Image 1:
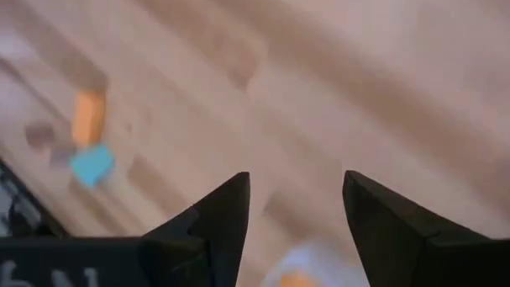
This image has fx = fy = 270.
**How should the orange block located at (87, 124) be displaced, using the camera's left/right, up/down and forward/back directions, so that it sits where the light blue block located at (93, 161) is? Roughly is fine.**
0 in to the right / 2 in down / 0 in forward.

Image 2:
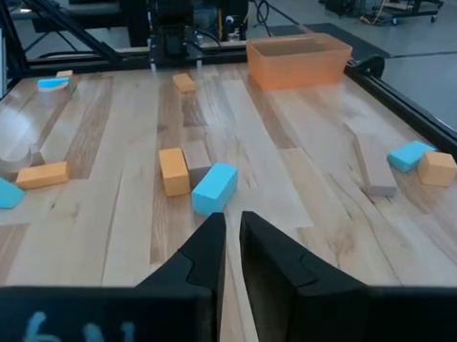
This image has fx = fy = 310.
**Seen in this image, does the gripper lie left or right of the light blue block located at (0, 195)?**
Right.

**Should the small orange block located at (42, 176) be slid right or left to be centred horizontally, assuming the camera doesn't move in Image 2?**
Right.

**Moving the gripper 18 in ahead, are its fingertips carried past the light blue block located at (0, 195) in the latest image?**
Yes.

